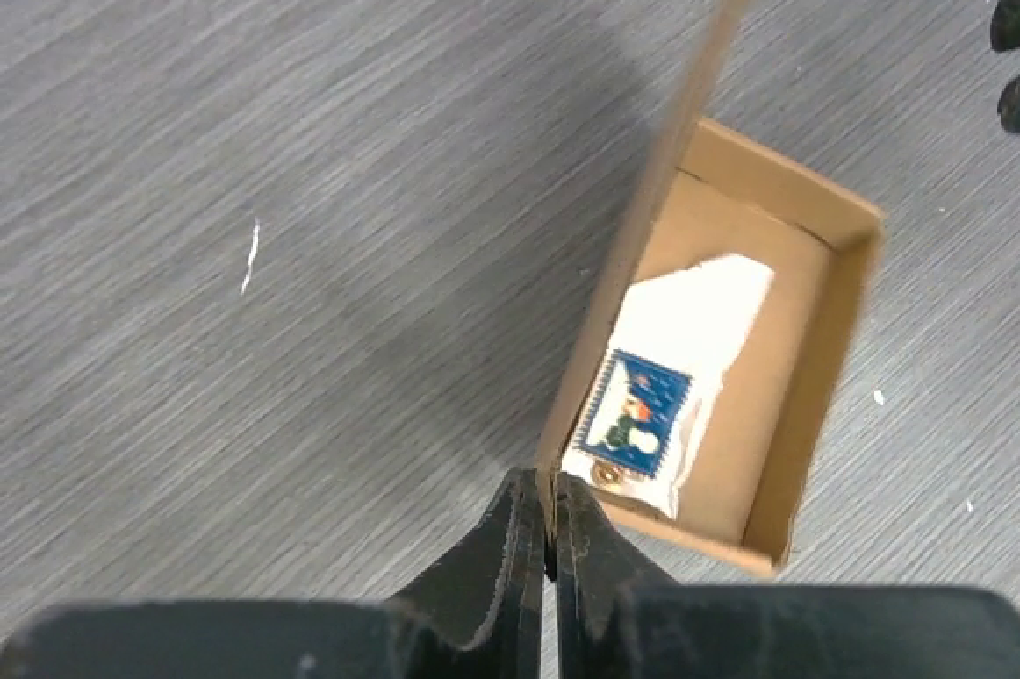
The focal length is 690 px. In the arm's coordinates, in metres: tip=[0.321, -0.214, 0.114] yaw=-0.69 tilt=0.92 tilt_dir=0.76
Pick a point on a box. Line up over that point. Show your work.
Box: pixel (715, 195)
Where the gripper would land: (505, 463)
Gap right in the image ≈ 0.075 m
Gap up in the image ≈ 0.097 m
Image right, in the arm's axes = (cos(yaw), sin(yaw)) = (cos(-0.69), sin(-0.69)) = (0.771, -0.637)
Image up, in the arm's axes = (-sin(yaw), cos(yaw)) = (0.637, 0.771)
Move = gap right × image right + gap up × image up = 0.075 × (0.771, -0.637) + 0.097 × (0.637, 0.771) = (0.120, 0.027) m
Goal = tip + move = (0.321, -0.214) + (0.120, 0.027) = (0.441, -0.187) m
Distance to move = √(0.120² + 0.027²) = 0.123 m
Already lined up (within 0.02 m)? 0.123 ≥ 0.02, so no
